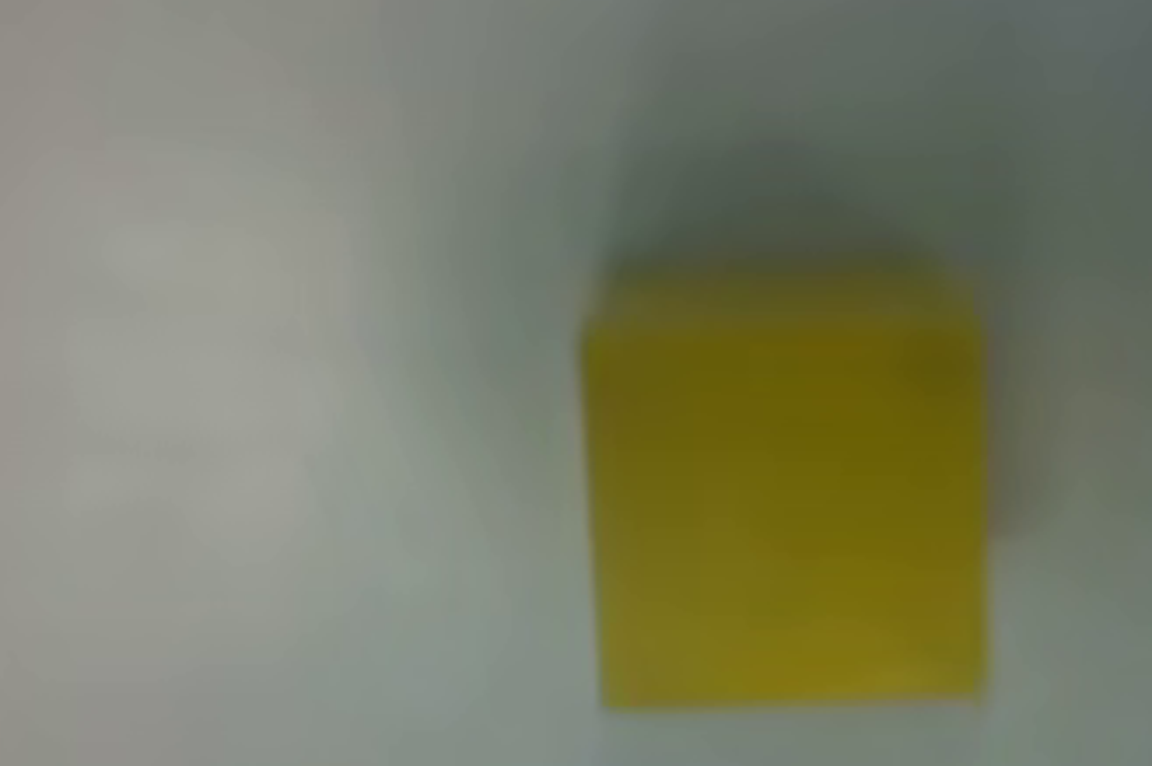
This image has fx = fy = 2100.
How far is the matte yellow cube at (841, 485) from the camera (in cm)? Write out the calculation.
Actual size ~ 4.0 cm
Opposite edges: (593, 493), (985, 481)
Size in the image = sqrt((985 - 593)**2 + (493 - 481)**2) = 392 px
Distance from the camera = focal length * actual size / size in the image = 2100 * 4.0 / 392 = 21.4 cm
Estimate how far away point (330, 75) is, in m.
0.24
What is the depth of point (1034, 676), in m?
0.26
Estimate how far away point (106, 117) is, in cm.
24.1
